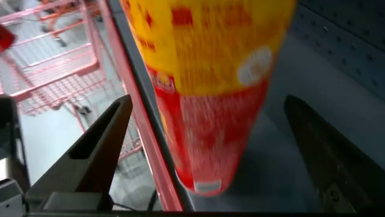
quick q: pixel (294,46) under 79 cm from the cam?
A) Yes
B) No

A) Yes

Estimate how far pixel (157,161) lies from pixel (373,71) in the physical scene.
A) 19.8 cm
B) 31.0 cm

B) 31.0 cm

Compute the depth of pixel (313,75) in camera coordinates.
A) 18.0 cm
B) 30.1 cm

B) 30.1 cm

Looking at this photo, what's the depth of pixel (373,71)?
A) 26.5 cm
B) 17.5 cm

A) 26.5 cm

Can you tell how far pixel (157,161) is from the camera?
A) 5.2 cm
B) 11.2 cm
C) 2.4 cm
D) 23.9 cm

D) 23.9 cm

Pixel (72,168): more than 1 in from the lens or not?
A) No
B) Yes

B) Yes

